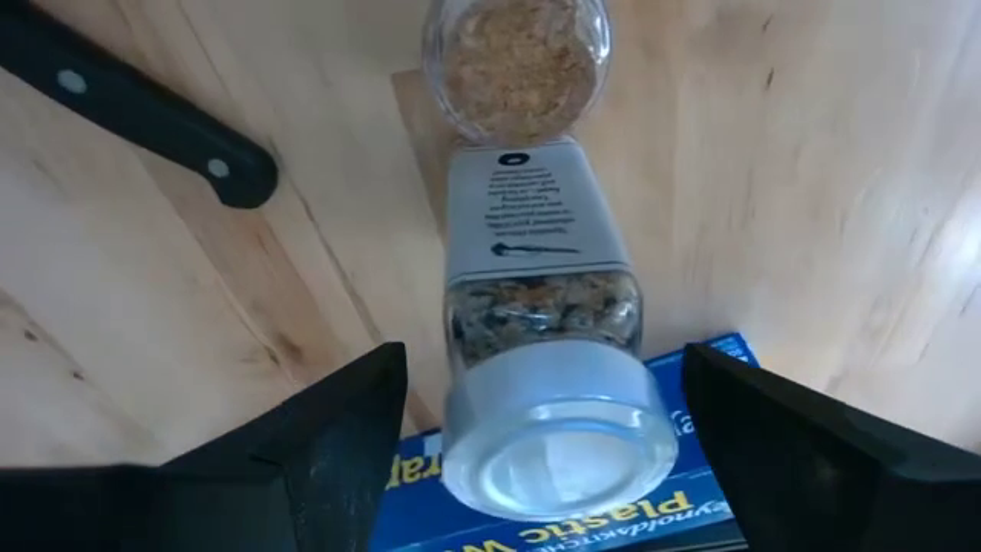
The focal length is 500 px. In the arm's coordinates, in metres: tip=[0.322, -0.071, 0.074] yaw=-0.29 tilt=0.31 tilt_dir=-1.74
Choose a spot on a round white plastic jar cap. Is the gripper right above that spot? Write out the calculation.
Round white plastic jar cap: at (560, 443)
Going straight down, the gripper lands at: (547, 361)
Offset right in the image ≈ -0.001 m
Offset up in the image ≈ 0.008 m (measured in the arm's xy plane; from this camera angle, the point appears below the landing spot)
Image right, in the arm's axes = (cos(yaw), sin(yaw)) = (cos(-0.29), sin(-0.29)) = (0.958, -0.286)
Image up, in the arm's axes = (-sin(yaw), cos(yaw)) = (0.286, 0.958)
Move = offset right × image right + offset up × image up = -0.001 × (0.958, -0.286) + 0.008 × (0.286, 0.958) = (0.001, 0.008) m
New position = tip + move = (0.322, -0.071) + (0.001, 0.008) = (0.323, -0.063) m
Distance to move = √(0.001² + 0.008²) = 0.008 m
Lined up (within 0.02 m)? 0.008 < 0.02, so yes
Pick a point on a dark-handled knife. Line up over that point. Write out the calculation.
Dark-handled knife: at (49, 54)
Going straight down, the gripper lands at: (547, 361)
Offset right in the image ≈ -0.126 m
Offset up in the image ≈ 0.048 m
Image right, in the arm's axes = (cos(yaw), sin(yaw)) = (cos(-0.29), sin(-0.29)) = (0.958, -0.286)
Image up, in the arm's axes = (-sin(yaw), cos(yaw)) = (0.286, 0.958)
Move = offset right × image right + offset up × image up = -0.126 × (0.958, -0.286) + 0.048 × (0.286, 0.958) = (-0.107, 0.082) m
New position = tip + move = (0.322, -0.071) + (-0.107, 0.082) = (0.215, 0.011) m
Distance to move = √((-0.107)² + 0.082²) = 0.135 m
Lined up already (within 0.02 m)? 0.135 ≥ 0.02, so no
